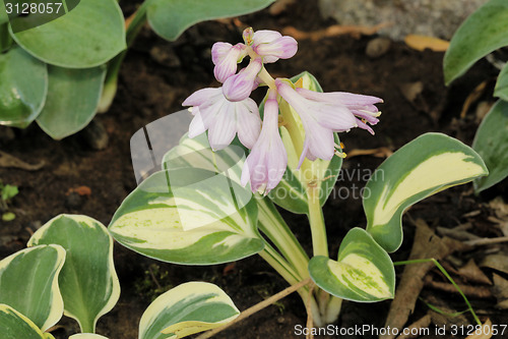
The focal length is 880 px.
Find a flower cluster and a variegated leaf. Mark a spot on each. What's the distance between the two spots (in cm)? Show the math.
Flower cluster: at (246, 116), depth: about 28.1 cm
Variegated leaf: at (188, 218), depth: about 33.1 cm
Offset in the image plane: about 4.2 cm
Depth offset = 33.1 - 28.1 = 5.0 cm
Distance = sqrt(offset in the image plane^2 + depth offset^2) = sqrt(4.2^2 + 5.0^2) = 6.5 cm
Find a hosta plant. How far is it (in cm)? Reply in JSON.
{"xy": [282, 175], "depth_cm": 30.0}
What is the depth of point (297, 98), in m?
0.282
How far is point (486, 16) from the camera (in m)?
0.399
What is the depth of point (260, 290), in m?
0.372
